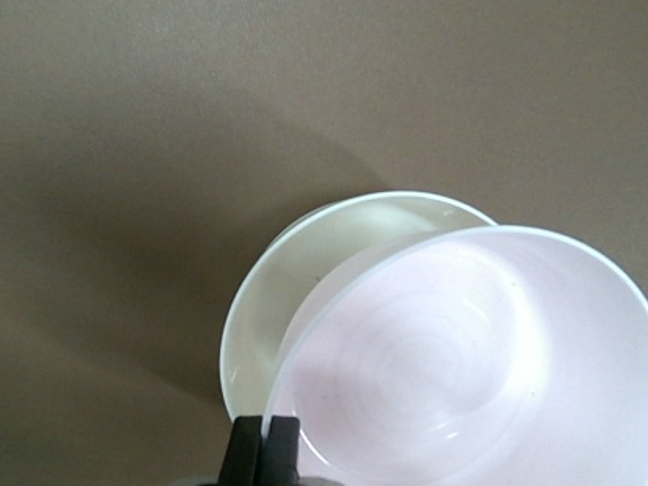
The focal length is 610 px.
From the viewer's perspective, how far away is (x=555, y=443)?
0.20 metres

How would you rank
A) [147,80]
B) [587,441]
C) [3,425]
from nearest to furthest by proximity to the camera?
[587,441]
[147,80]
[3,425]

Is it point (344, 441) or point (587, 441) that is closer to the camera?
point (587, 441)

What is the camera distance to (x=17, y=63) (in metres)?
0.20

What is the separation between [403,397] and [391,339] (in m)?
0.02

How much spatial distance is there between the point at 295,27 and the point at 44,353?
15.6 cm

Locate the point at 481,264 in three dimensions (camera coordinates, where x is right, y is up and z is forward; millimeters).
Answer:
(53, -7, 207)

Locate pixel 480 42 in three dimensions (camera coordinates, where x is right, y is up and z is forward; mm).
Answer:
(61, 78, 234)

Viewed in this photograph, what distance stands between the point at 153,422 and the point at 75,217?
8.9 cm

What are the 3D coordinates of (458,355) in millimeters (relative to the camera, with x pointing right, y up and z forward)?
(47, -40, 216)

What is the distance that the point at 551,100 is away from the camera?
0.808 ft

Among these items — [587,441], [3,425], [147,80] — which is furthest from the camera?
[3,425]

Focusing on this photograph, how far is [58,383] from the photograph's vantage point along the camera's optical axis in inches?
9.23

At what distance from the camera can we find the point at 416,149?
0.24 metres

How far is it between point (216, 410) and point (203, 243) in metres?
0.07

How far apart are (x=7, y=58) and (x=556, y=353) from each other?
0.694 ft

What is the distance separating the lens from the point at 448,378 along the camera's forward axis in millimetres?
218

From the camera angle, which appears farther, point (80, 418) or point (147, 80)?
point (80, 418)

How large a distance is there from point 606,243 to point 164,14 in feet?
0.68

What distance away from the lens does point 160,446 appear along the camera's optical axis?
0.25 meters

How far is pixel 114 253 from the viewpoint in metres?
0.23

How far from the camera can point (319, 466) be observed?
213mm
